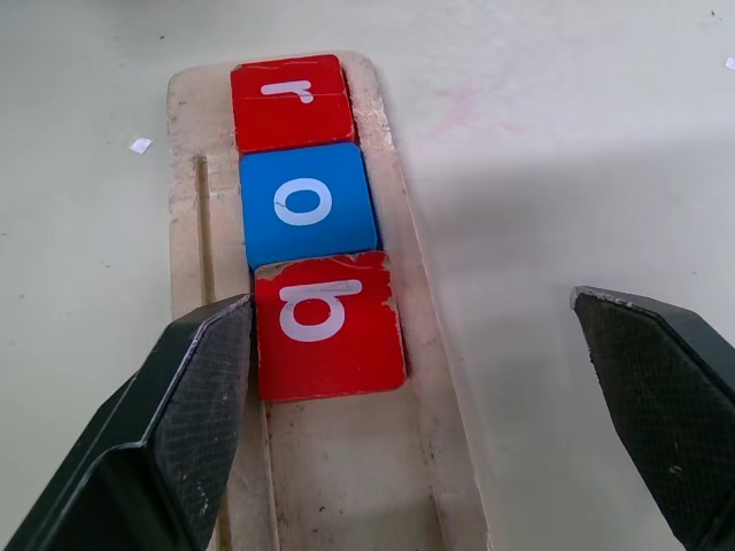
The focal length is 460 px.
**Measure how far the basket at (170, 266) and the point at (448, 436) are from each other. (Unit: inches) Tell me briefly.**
I don't see the basket anywhere in the frame.

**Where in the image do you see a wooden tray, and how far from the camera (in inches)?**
(438, 460), 3.6 inches

